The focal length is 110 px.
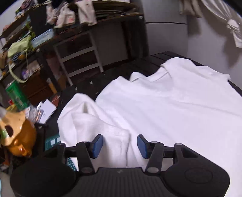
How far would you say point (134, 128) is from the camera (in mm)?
195

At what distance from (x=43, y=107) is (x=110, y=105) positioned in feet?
0.772

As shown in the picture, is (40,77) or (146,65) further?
(40,77)

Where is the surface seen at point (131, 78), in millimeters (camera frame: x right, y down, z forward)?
(33, -89, 302)

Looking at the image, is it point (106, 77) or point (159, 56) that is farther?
point (159, 56)

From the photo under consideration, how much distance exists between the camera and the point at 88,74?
1.293 m

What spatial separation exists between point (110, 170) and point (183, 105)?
0.209 m

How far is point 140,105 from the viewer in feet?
0.770

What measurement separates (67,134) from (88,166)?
0.109m

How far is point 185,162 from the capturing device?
2.49 inches

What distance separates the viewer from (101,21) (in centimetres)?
66.2

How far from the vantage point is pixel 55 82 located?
896 mm

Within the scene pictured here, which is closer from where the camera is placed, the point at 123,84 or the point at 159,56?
the point at 123,84

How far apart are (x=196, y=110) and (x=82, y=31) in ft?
2.980

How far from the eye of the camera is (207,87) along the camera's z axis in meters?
0.230

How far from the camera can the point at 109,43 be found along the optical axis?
126.9 cm

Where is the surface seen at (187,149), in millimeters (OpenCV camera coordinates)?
(58, 34, 79)
